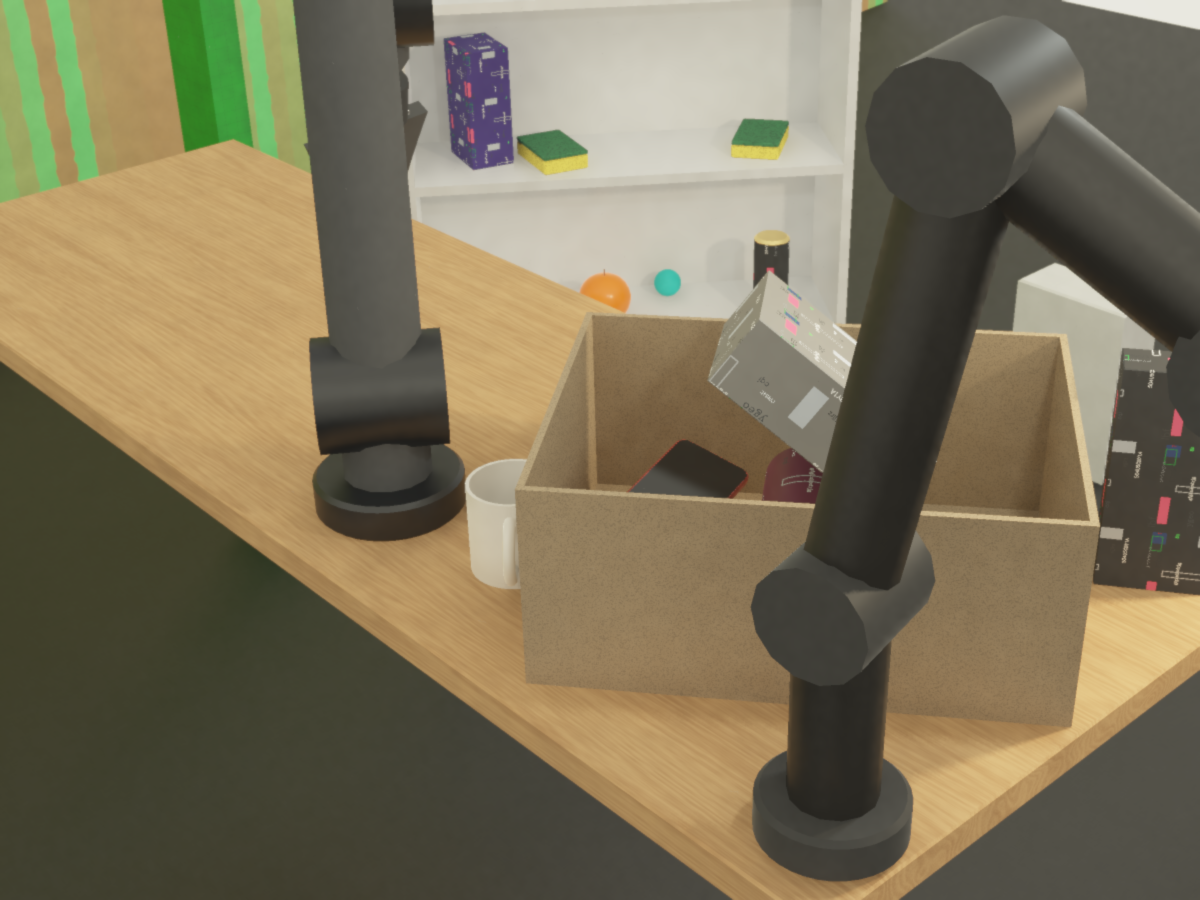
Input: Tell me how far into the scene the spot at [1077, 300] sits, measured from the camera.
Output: 3.04 m
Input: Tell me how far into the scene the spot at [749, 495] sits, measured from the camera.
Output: 1.50 m
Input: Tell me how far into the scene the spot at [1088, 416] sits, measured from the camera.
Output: 3.11 m
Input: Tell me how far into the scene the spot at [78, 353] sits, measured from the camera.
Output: 1.80 m
